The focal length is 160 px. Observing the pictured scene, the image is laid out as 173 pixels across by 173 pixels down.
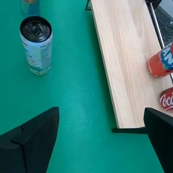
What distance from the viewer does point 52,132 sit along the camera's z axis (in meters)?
0.090

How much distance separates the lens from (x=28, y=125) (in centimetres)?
7.5

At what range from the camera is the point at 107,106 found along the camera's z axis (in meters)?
0.428

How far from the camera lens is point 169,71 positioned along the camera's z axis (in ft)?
1.260

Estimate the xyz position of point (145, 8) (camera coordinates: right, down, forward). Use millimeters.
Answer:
(198, -261, 516)

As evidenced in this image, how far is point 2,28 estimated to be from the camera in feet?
1.384

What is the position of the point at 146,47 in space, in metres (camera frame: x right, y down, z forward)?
(0.178, -0.115, 0.459)

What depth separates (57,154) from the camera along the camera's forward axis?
1.161 ft

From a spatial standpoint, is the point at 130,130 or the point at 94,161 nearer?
the point at 130,130

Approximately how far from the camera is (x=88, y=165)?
1.204 ft

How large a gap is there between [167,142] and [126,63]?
36.5 cm

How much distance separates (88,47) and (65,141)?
272 mm

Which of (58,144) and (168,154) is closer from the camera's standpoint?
(168,154)

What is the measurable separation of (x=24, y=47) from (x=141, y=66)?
12.04 inches

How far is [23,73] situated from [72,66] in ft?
0.429

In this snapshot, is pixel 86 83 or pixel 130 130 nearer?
pixel 130 130

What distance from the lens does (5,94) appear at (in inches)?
14.75
